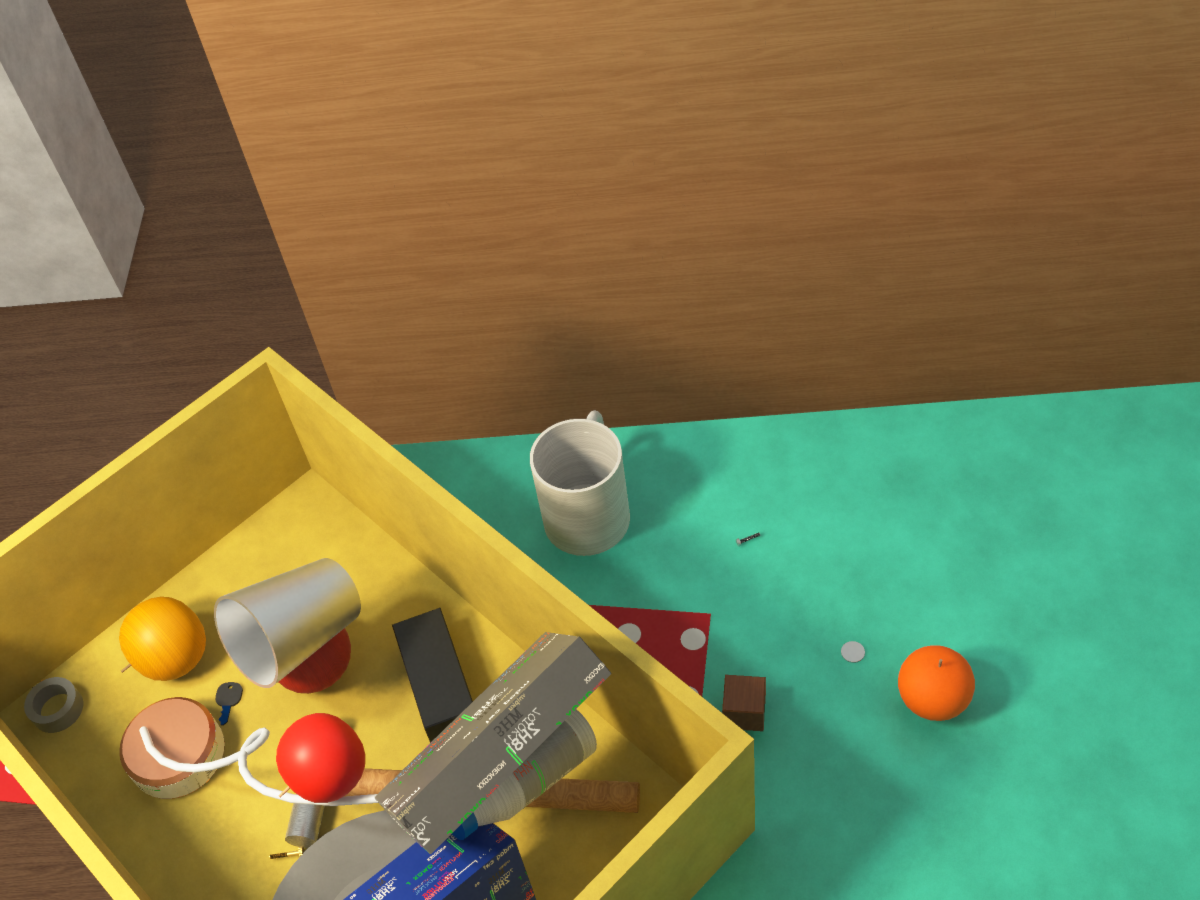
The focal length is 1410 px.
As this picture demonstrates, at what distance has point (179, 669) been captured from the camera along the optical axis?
4.174ft

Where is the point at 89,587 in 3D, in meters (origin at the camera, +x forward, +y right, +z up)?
(1.304, -0.472, -0.127)

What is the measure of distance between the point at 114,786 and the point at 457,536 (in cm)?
38.1

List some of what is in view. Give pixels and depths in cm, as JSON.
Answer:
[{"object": "cup", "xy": [285, 618], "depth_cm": 115.2}, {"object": "block", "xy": [432, 670], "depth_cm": 124.8}]

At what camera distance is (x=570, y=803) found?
1179 mm

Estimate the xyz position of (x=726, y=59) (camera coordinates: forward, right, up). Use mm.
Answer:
(1500, 135, 415)

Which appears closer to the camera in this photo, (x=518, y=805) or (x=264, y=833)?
(x=518, y=805)

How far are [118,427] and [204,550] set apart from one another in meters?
1.08

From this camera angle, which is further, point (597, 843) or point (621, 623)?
point (621, 623)

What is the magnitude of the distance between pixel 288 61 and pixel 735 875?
36.92 inches

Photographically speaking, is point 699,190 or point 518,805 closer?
point 518,805

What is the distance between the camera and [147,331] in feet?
8.25

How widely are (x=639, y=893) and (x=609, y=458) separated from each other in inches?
17.64

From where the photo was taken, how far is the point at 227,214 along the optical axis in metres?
2.69

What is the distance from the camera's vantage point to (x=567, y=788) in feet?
3.87

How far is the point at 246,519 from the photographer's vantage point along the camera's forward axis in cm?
141.5

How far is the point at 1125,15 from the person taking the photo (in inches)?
57.84

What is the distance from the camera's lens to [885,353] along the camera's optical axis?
6.174 ft
